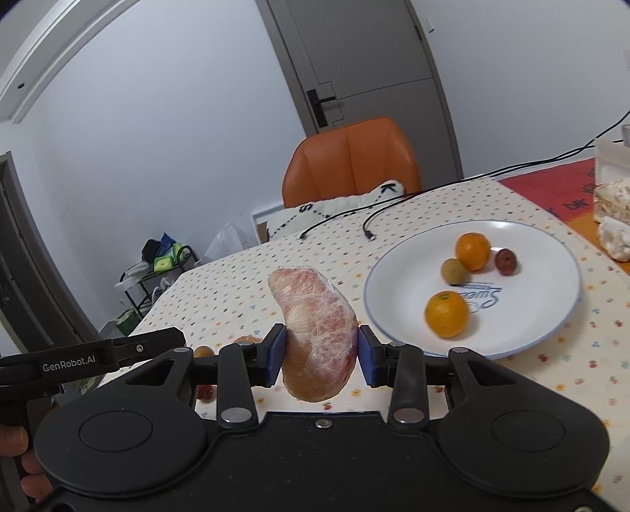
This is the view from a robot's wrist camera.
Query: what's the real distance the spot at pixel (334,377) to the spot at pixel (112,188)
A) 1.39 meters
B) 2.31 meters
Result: B)
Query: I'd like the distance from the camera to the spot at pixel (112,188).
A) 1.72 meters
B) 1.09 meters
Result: A)
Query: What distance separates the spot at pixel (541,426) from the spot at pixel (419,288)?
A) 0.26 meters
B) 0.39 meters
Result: A)
